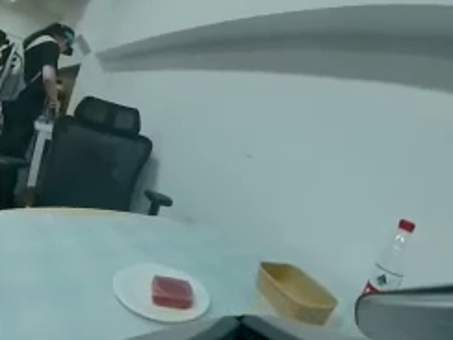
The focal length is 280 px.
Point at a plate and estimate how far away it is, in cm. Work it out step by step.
Pixel: (132, 285)
Opposite edges: (114, 282), (208, 305)
Apparent span = √((208 − 114)² + (305 − 282)²) = 97 px
True span ≈ 15.2 cm
Distance from the camera = focal length × true span ÷ apparent span = 280 × 15.2 ÷ 97 = 43.9 cm
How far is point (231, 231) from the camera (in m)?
1.103
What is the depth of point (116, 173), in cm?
139.1
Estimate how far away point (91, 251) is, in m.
0.479
